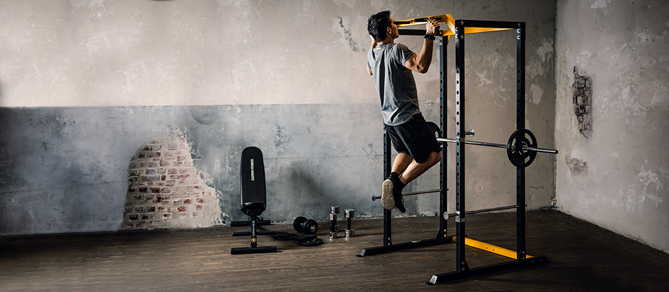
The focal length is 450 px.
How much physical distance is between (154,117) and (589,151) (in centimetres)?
450

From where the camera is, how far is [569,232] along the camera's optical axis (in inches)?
171

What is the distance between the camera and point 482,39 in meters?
5.10

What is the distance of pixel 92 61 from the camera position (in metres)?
4.51

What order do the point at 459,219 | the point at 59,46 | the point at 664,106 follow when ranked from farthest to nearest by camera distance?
the point at 59,46, the point at 664,106, the point at 459,219

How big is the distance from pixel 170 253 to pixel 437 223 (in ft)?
8.77

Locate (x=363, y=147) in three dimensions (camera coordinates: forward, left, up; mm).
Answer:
(5008, -321, -18)

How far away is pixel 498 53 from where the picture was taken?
16.9ft

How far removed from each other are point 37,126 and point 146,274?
7.38 ft

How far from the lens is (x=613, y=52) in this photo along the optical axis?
14.1ft

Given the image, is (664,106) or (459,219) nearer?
(459,219)

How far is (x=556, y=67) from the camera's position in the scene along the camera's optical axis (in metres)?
5.25

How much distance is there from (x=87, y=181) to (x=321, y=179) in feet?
7.81

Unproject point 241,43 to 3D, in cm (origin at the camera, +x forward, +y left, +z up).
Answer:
(472, 96, 106)

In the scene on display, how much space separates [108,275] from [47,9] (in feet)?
9.08

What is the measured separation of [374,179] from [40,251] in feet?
10.6

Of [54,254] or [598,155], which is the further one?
[598,155]

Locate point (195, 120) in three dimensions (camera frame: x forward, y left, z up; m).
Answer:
(4.71, 1.44, 0.27)

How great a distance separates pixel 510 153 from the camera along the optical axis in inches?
123

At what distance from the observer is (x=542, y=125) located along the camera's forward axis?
530 centimetres

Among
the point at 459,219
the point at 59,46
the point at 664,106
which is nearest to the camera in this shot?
the point at 459,219

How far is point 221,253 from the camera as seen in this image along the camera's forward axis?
383 centimetres

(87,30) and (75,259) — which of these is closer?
(75,259)
